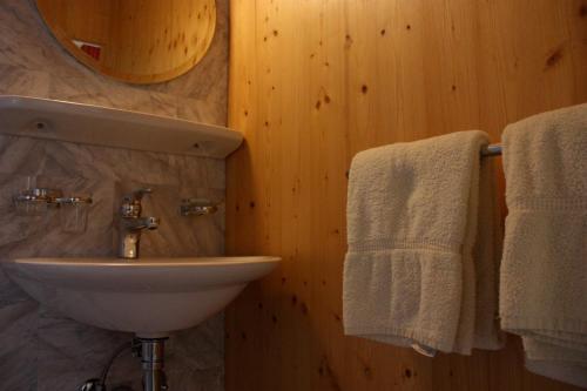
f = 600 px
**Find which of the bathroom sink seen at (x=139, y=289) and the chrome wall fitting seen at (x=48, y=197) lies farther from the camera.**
the chrome wall fitting

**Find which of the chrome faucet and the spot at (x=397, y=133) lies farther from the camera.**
the chrome faucet

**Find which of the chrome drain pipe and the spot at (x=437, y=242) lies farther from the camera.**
the chrome drain pipe

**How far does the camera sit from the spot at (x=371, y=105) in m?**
approximately 1.20 m

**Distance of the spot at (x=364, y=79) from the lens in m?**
approximately 1.22 m

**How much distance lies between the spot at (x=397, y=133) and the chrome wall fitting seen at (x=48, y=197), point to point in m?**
approximately 0.78 m

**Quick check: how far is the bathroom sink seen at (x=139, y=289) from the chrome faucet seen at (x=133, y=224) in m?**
approximately 0.34 m

